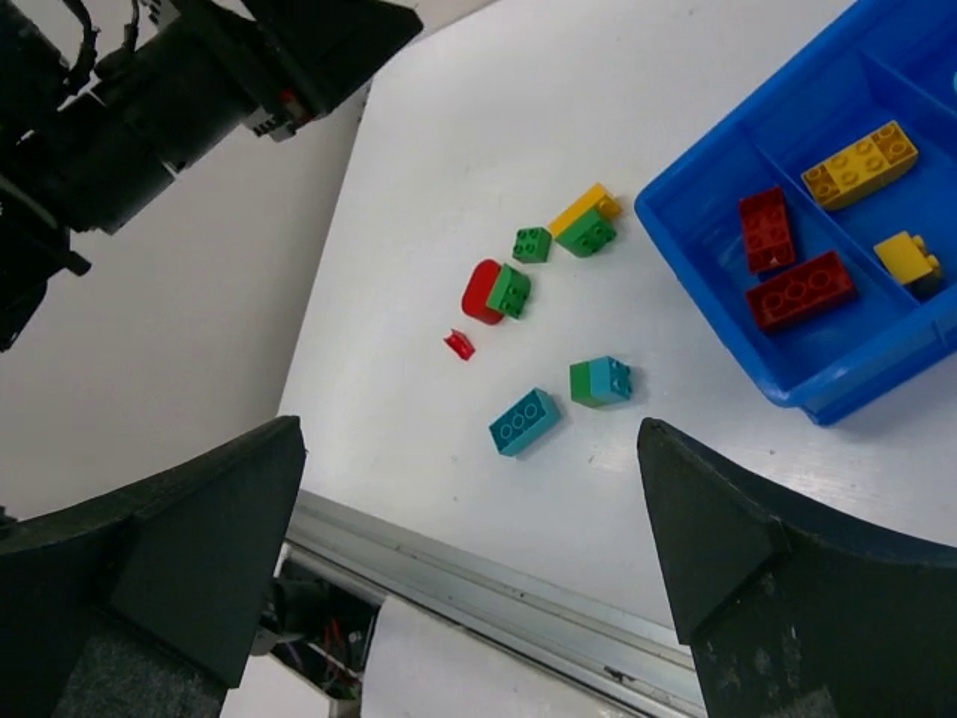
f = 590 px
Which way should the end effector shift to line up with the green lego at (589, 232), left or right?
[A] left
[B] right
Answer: [B] right
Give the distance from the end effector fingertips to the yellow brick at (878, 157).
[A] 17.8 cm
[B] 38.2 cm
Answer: [B] 38.2 cm
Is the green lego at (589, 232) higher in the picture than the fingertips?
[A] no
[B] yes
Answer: [B] yes
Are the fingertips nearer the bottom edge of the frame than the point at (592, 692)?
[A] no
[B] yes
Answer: [A] no
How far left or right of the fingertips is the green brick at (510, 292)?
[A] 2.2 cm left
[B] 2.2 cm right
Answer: [B] 2.2 cm right
